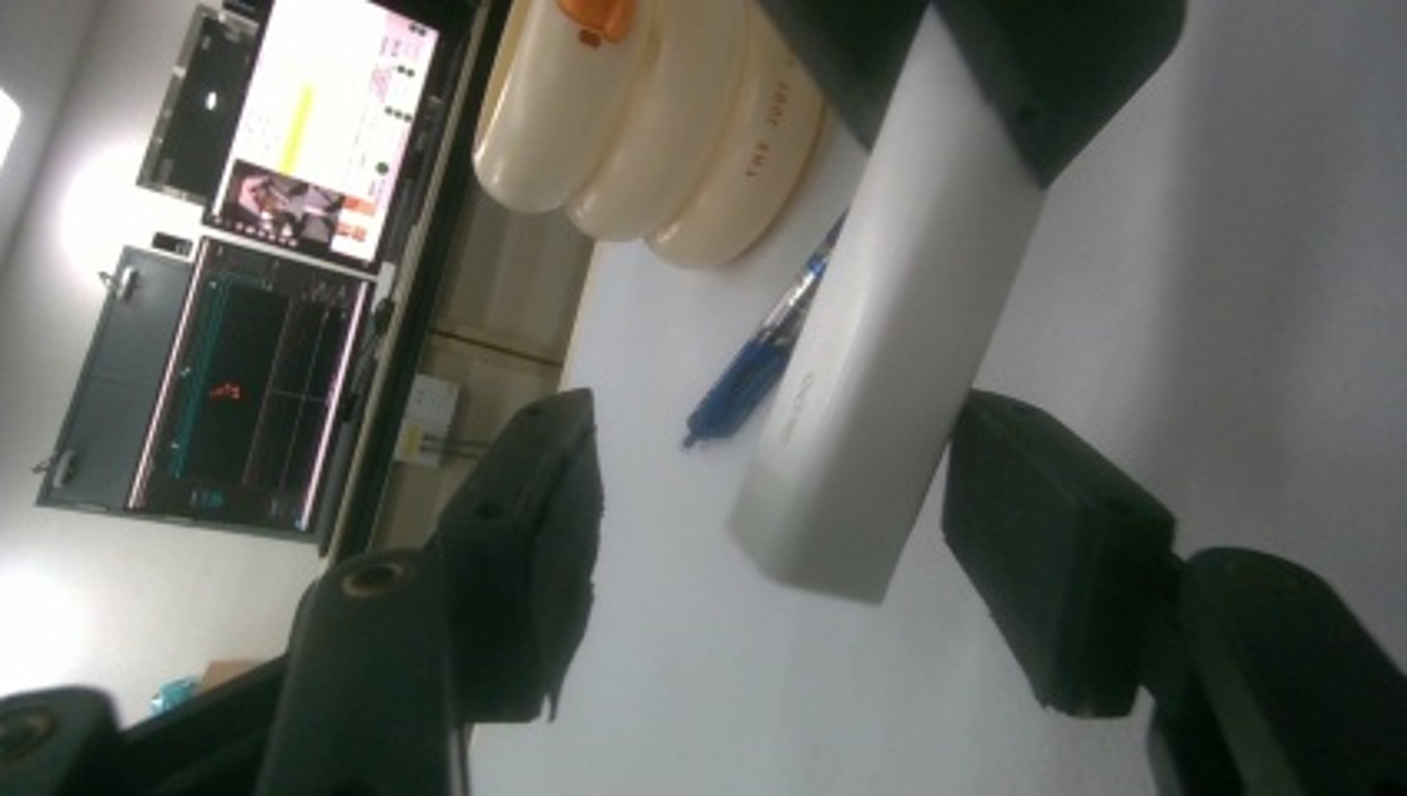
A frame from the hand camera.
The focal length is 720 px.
Input: Can u tell how long the white tube at column 877, row 383 is
(Unit: m) Leave out the unit.
Output: 0.063
Input: From this vantage point, how far off is the white tube at column 877, row 383, in m? Leave out the unit.
Output: 0.090
Input: Ignore everything else; how wide is the white tube at column 877, row 383, in m? Leave out the unit.
Output: 0.022
